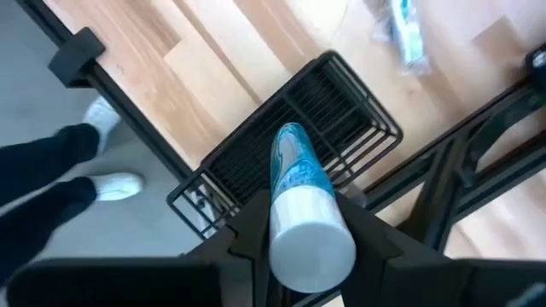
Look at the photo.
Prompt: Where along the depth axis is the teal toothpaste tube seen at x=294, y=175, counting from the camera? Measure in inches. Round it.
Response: 4

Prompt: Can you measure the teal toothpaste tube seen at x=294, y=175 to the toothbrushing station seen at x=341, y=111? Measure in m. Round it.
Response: 0.18

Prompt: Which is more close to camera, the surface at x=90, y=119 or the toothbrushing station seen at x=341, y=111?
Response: toothbrushing station seen at x=341, y=111

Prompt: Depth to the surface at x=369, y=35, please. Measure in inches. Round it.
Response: 10

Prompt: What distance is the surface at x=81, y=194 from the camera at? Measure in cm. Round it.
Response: 105

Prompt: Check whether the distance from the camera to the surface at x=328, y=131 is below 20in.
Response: Yes.

